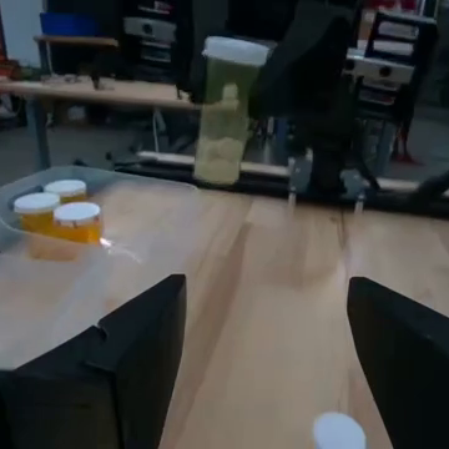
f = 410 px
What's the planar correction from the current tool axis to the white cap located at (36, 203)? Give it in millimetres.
221 to the left, 64 down

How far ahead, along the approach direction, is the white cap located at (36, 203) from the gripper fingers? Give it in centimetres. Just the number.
30.6

